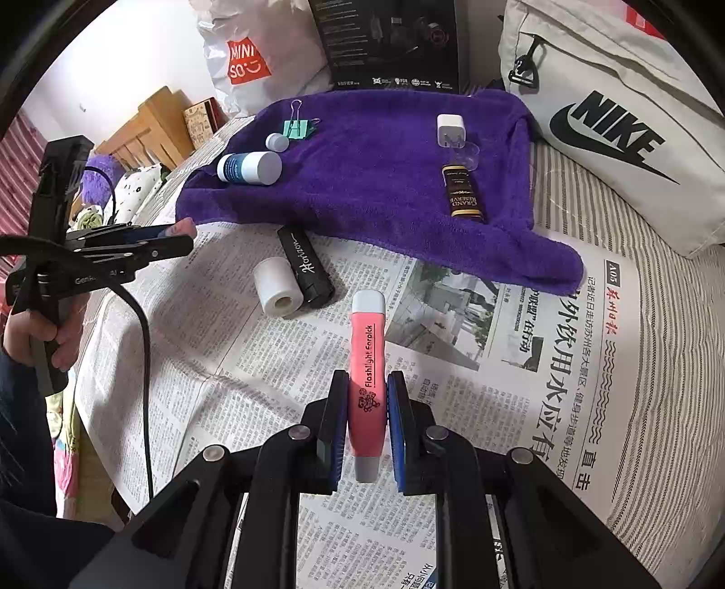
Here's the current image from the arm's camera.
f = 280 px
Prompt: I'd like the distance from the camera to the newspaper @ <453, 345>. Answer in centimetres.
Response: 16.0 cm

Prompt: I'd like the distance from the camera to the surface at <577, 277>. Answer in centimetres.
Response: 14.4 cm

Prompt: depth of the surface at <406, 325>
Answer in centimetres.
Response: 17.1 cm

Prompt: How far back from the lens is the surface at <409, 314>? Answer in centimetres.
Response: 17.5 cm

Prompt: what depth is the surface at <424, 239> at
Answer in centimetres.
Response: 17.0 cm

